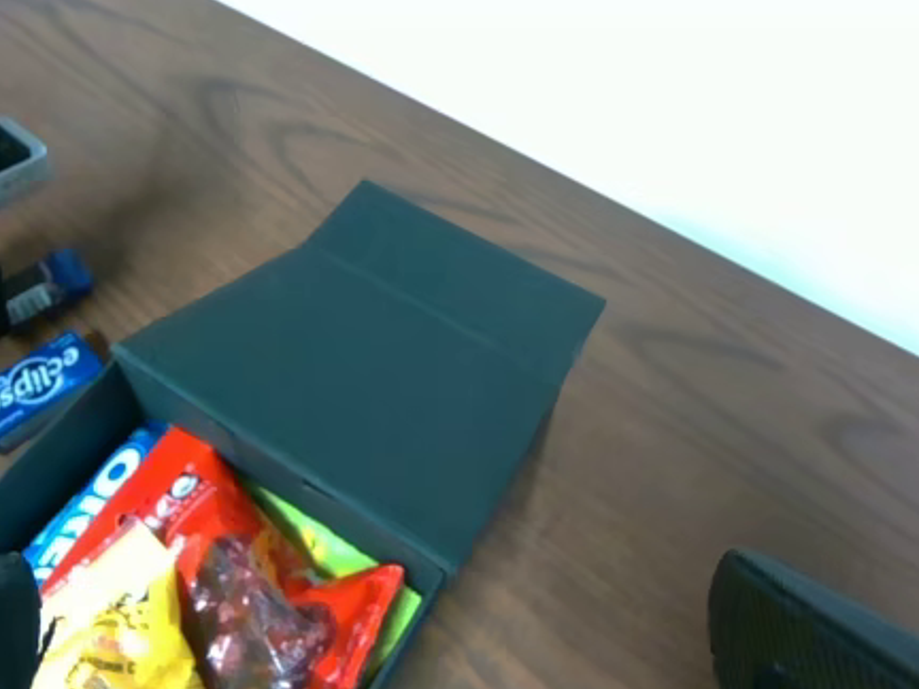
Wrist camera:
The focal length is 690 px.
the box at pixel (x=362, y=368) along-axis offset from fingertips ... 0.29 m
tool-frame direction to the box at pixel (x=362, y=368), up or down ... down
